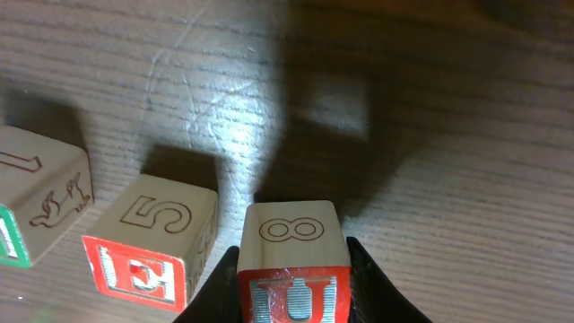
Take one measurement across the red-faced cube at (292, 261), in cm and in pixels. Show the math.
Physical size ≈ 3.0 cm
Edge pixels: (239, 261), (350, 261)
Apparent size = 350 - 239 = 111 px
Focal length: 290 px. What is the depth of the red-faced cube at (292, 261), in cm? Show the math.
Distance = focal length · physical size / apparent size = 290 · 3.0 / 111 = 7.8 cm
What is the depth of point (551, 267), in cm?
10.4
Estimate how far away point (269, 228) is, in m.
0.088
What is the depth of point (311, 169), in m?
0.094
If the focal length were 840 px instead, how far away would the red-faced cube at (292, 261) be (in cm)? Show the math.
Distance = focal length · physical size / apparent size = 840 · 3.0 / 111 = 22.7 cm
